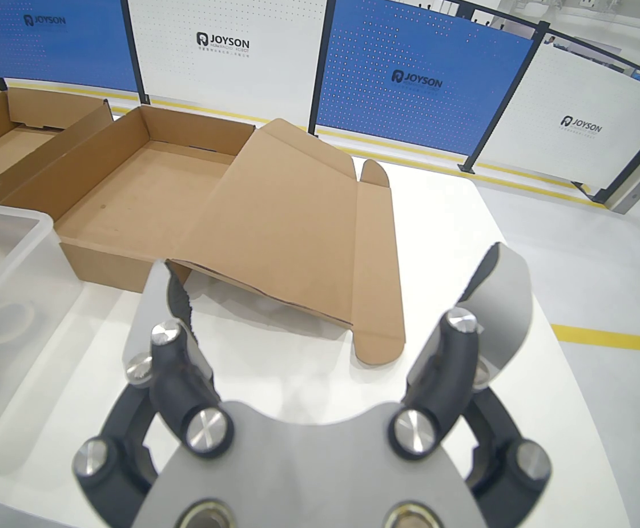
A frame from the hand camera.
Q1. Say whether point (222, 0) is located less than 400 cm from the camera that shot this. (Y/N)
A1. Y

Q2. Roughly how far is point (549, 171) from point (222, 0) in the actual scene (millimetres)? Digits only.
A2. 3107

